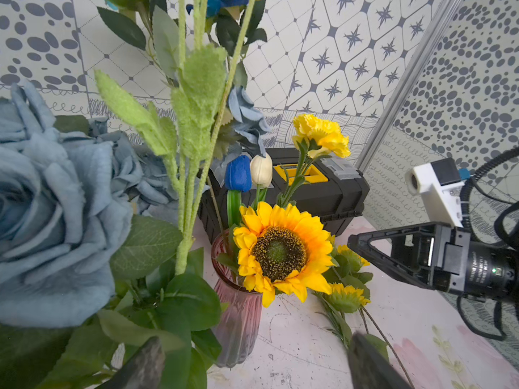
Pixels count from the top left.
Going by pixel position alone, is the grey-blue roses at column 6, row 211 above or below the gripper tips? Above.
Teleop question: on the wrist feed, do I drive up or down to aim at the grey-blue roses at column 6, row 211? Up.
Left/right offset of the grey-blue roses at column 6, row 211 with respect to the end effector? 9.9 centimeters to the left.
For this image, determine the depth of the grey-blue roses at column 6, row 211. Around 9.7 centimeters.
